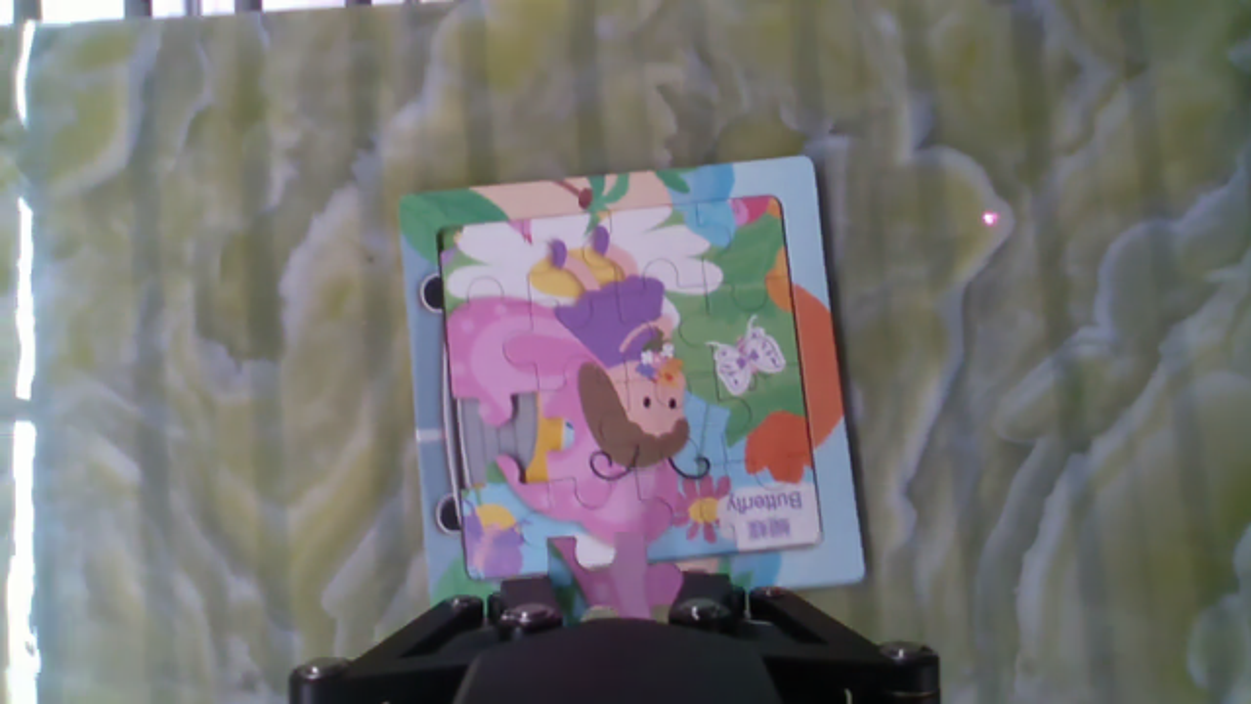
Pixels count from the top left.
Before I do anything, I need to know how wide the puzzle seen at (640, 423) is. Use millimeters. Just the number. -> 137
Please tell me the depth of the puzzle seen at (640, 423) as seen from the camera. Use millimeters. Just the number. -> 301
